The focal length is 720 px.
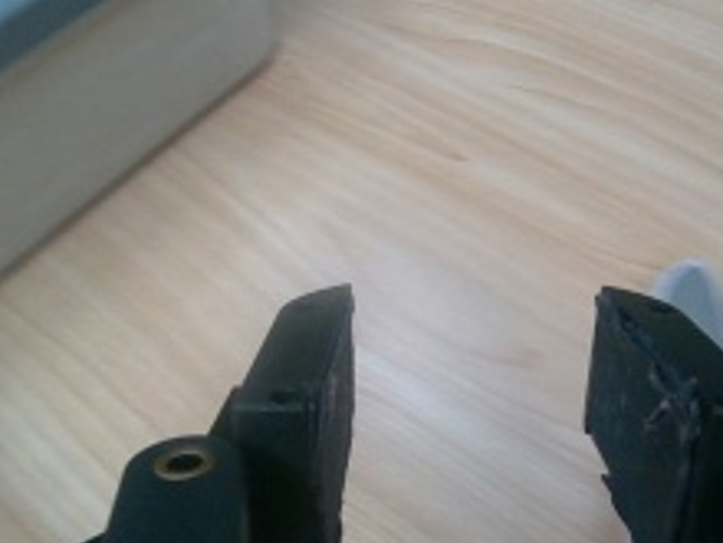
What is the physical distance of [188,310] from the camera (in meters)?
0.264

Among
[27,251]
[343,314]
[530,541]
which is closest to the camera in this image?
[343,314]

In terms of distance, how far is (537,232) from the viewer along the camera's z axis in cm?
26.4

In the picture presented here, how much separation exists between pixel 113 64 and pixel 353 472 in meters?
0.170

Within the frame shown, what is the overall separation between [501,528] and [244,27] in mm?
227

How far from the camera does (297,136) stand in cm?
30.9

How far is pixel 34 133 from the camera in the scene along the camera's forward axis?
259mm

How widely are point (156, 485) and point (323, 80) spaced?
0.280 meters

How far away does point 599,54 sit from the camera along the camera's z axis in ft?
1.035

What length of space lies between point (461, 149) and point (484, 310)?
0.255 ft

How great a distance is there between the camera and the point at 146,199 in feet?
0.981

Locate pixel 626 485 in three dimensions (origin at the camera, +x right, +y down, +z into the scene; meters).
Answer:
(0.035, 0.028, 0.090)

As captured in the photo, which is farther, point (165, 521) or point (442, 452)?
point (442, 452)

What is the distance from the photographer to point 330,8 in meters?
0.358

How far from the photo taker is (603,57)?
0.313 metres

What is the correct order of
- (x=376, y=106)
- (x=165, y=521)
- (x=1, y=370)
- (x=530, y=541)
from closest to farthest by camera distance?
(x=165, y=521) < (x=530, y=541) < (x=1, y=370) < (x=376, y=106)

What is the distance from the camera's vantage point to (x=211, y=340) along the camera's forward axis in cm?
25.5

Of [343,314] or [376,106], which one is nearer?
[343,314]

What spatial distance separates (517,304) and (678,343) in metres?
0.163

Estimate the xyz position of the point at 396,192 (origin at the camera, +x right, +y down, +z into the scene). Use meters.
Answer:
(0.014, -0.031, 0.284)

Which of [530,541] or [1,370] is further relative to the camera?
[1,370]

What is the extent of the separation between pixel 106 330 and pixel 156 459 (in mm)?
204

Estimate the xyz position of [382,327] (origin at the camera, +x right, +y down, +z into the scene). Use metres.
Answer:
(0.008, 0.020, 0.249)
